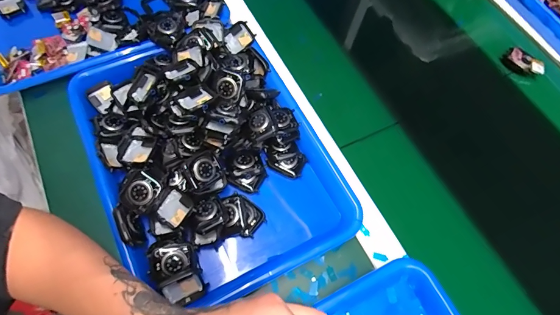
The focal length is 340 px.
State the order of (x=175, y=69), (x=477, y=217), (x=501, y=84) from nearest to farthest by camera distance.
1. (x=175, y=69)
2. (x=501, y=84)
3. (x=477, y=217)

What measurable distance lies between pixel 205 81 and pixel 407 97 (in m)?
0.72

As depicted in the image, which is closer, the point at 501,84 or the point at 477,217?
the point at 501,84

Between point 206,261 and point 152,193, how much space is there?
0.09 metres

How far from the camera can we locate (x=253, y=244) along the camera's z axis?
1.251ft

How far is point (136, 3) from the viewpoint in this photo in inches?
20.14

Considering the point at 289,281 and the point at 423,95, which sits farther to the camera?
the point at 423,95

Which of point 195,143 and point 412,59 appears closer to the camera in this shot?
point 195,143

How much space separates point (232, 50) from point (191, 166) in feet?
0.62

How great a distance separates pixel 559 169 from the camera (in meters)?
0.89

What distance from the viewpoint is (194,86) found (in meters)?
0.41

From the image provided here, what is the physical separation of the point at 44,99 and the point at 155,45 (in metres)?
0.16

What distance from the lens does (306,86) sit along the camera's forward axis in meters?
1.01

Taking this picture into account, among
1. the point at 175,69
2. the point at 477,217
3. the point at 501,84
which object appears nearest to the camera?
the point at 175,69

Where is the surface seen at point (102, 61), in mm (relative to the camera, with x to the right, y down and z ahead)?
(-232, -125, 439)

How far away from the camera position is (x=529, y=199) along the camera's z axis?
0.93 m

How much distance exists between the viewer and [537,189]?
0.92 meters

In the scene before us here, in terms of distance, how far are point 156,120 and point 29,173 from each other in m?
0.39

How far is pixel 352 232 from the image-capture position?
370mm

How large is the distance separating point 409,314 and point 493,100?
75.6cm

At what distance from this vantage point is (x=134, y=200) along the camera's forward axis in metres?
0.35

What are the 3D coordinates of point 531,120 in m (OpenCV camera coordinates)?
(0.639, -0.093, 0.893)

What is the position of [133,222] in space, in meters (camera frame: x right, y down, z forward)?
(-0.154, 0.068, 0.354)
